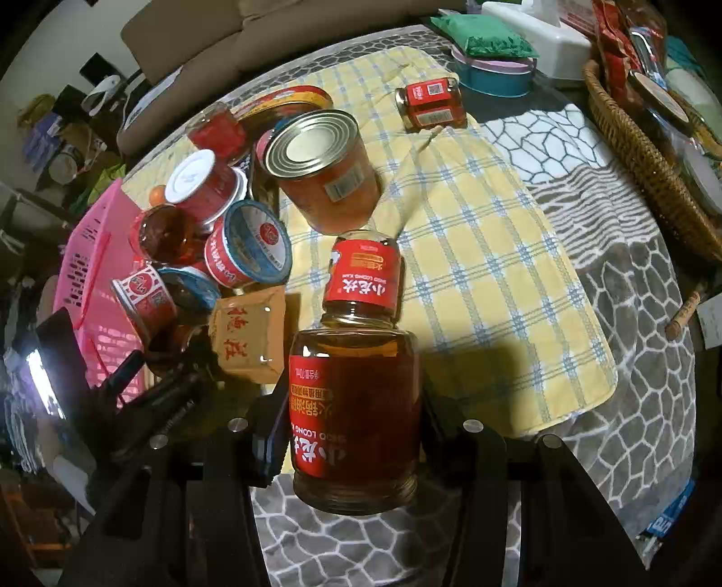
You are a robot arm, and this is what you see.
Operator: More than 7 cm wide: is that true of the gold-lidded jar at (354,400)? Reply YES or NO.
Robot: NO
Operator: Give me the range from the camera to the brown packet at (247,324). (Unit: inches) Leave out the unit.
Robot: 7.9
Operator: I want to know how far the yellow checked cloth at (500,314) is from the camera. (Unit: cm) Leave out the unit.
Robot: 17.8
